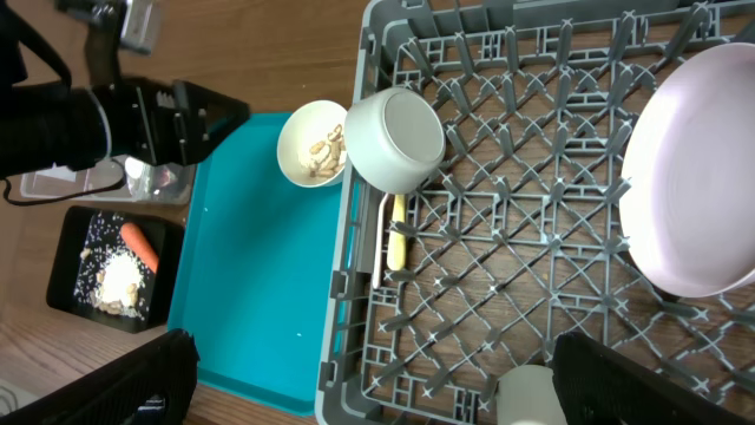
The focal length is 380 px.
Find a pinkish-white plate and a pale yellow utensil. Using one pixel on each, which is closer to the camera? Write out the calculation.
Pinkish-white plate: pixel (696, 177), depth ≈ 29.9 cm
Pale yellow utensil: pixel (398, 254), depth ≈ 44.8 cm
Comparison: 29.9 < 44.8
Closer to the camera: pinkish-white plate
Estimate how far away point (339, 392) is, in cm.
40.4
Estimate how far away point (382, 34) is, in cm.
47.5
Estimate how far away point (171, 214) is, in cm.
64.8
